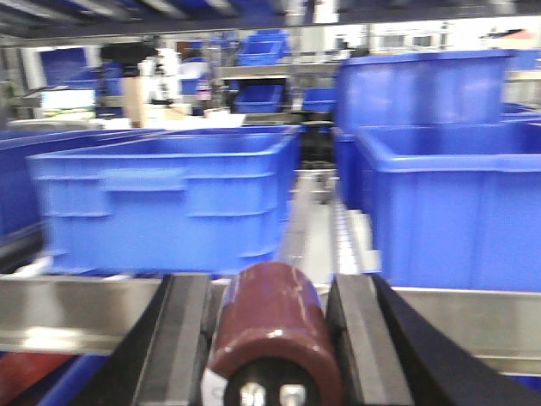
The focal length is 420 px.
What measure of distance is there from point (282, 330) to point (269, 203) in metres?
0.471

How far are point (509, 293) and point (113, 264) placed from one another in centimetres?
47.8

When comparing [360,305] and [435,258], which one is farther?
[435,258]

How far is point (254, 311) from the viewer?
0.100 meters

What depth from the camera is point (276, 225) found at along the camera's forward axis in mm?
622

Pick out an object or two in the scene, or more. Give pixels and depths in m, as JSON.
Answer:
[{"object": "shelf", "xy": [73, 312], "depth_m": 0.541}, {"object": "blue bin", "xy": [167, 203], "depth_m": 0.531}, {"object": "maroon cylindrical capacitor", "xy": [271, 337], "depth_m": 0.091}]

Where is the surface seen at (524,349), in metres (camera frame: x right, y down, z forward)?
(0.279, 0.161, 0.479)

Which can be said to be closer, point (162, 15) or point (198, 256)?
point (198, 256)

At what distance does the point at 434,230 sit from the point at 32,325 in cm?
49.8

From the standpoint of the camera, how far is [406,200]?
0.467 m

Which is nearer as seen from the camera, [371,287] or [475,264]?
[371,287]

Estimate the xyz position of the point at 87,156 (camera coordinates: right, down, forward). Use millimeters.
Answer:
(-229, -58, 534)

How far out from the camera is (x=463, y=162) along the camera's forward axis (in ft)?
1.442

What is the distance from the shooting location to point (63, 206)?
1.825 ft

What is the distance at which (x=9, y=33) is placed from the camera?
44.78 inches

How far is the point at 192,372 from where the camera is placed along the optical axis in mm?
83

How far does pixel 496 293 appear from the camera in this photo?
1.553 feet

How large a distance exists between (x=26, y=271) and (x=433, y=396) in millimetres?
583
